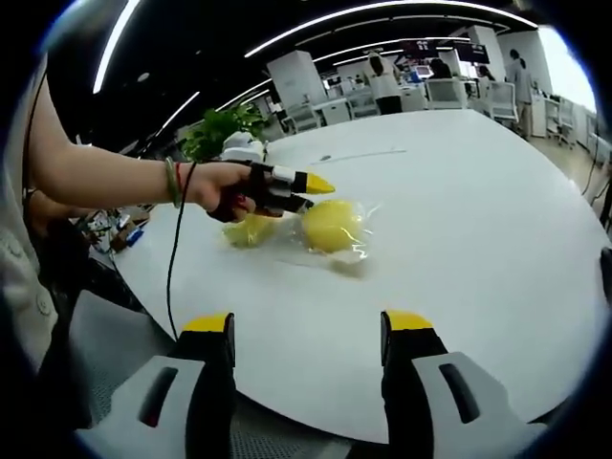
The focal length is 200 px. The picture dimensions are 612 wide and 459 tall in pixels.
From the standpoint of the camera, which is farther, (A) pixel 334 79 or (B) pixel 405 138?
(A) pixel 334 79

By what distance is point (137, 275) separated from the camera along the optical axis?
0.471 m

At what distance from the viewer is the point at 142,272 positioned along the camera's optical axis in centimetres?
48.0

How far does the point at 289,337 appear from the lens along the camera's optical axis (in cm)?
19.5

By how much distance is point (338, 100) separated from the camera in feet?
9.141

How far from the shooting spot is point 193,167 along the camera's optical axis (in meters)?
0.244

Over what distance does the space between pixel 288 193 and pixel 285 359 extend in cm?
22.6

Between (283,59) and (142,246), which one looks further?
(283,59)

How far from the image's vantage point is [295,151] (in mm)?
819

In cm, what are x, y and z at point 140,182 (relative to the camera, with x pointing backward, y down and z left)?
(-20.3, -6.1, 23.2)

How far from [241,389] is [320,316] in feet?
0.408

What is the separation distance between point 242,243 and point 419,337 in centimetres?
35.9

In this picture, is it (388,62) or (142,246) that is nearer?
(142,246)

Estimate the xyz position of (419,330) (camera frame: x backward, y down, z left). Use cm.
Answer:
(-7.5, 4.9, -5.2)

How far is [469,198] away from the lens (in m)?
0.247

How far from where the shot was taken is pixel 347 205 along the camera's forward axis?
0.282 meters

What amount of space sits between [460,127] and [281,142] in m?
0.989

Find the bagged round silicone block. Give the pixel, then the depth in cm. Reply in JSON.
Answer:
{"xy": [330, 226], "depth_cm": 26.6}
